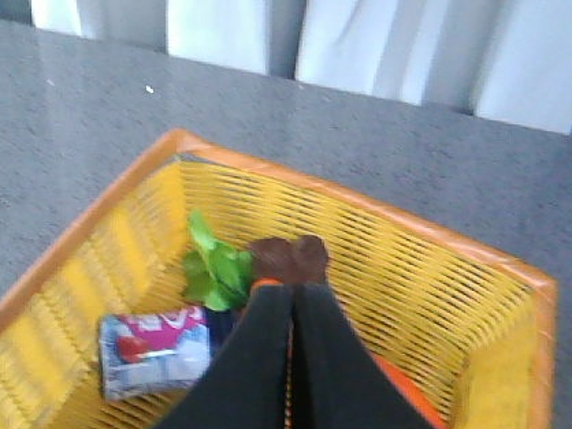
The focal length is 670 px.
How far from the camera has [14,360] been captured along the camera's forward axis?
1.211 feet

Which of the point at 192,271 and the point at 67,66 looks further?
the point at 67,66

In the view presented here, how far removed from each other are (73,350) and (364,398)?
0.362 meters

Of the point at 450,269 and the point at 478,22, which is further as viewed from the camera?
the point at 478,22

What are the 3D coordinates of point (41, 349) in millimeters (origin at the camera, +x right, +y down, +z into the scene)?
(-136, 75, 386)

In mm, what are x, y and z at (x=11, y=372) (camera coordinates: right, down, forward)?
(-146, 83, 368)

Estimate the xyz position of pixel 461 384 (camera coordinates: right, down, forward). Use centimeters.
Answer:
(11.4, 11.0, 44.6)

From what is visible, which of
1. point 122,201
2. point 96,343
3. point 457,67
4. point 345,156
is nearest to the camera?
point 96,343

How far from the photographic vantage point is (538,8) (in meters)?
0.580

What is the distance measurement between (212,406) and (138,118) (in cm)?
54.6

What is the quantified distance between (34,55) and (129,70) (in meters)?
0.090

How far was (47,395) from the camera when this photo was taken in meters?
0.394

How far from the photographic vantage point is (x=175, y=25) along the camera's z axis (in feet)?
2.127

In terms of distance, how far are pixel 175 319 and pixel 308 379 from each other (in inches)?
12.76

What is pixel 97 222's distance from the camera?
1.376 feet

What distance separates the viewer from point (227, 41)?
648 millimetres

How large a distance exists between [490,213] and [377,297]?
15.9cm

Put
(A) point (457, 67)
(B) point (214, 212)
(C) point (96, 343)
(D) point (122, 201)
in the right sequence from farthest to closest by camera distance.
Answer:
(A) point (457, 67) → (B) point (214, 212) → (D) point (122, 201) → (C) point (96, 343)

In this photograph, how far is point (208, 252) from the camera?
416mm

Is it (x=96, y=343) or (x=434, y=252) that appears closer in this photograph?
(x=96, y=343)

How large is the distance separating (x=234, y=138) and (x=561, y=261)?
29.3 centimetres

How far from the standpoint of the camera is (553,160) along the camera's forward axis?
64.1 cm

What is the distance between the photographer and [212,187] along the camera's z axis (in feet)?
1.584
